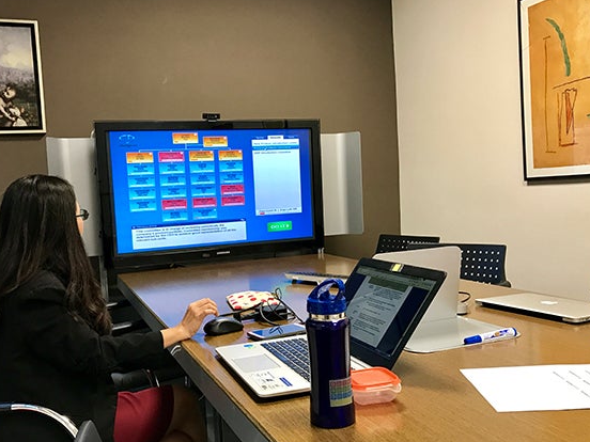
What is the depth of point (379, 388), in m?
0.980
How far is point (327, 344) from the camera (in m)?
0.866
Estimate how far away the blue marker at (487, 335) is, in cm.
132.3
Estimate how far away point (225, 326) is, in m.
1.524
